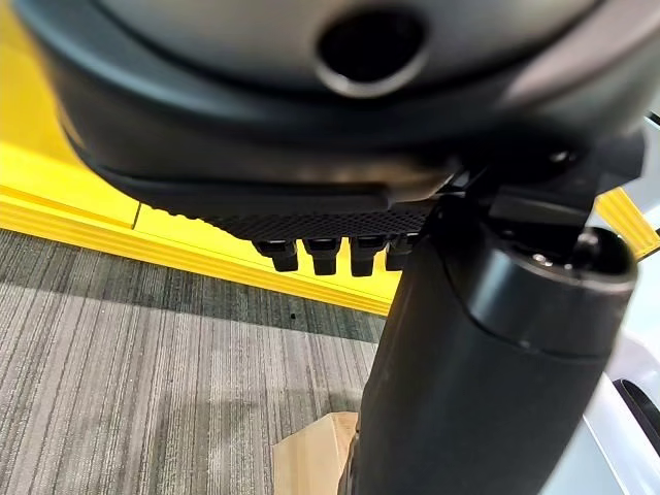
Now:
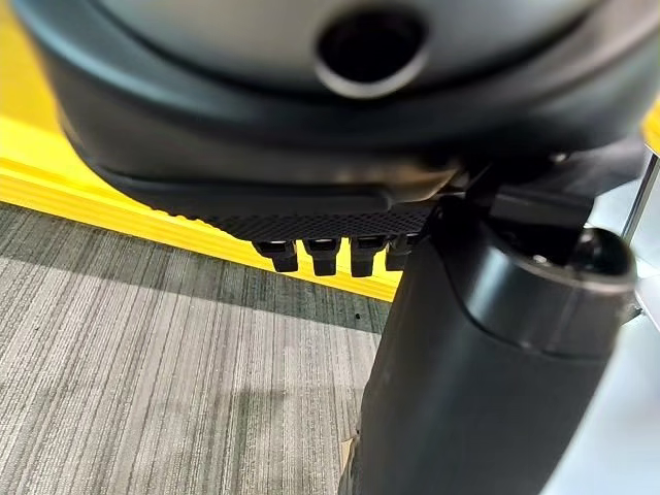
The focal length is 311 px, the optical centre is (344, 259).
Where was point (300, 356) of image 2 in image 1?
[229, 359]
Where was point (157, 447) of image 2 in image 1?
[59, 467]
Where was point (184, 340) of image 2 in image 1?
[91, 349]
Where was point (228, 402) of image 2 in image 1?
[145, 414]
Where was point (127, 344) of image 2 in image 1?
[21, 356]
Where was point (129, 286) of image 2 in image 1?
[24, 289]
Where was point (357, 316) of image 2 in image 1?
[292, 316]
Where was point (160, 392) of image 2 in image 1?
[62, 407]
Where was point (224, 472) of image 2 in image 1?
[139, 489]
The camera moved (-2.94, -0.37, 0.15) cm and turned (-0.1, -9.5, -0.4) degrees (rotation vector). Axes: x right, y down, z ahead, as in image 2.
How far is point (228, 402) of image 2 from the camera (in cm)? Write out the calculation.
Same point in image 1: (145, 414)
Lens distortion: small
Without the rotation = (145, 414) rotated by (0.1, 9.5, 0.4) degrees = (210, 399)
Shift in x = 210 − 228 = -18 px
Pixels from centre = 210 − 344 = -134 px
Depth = (focal length × move right − pixels from centre × move ahead) ÷ shift = (311 × (-2.94) − (-134) × 0.15) ÷ (-18) = (-914.34 − (-20.1)) ÷ (-18) = -894.24 ÷ (-18) = 49.7 cm
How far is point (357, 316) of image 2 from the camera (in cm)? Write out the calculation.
Same point in image 1: (292, 316)
Lens distortion: small
Without the rotation = (292, 316) rotated by (0.1, 9.5, 0.4) degrees = (344, 314)
Shift in x = 344 − 357 = -13 px
Pixels from centre = 344 − 344 = 0 px
Depth = (focal length × move right − pixels from centre × move ahead) ÷ shift = (311 × (-2.94) − 0 × 0.15) ÷ (-13) = (-914.34 − 0) ÷ (-13) = -914.34 ÷ (-13) = 70.3 cm
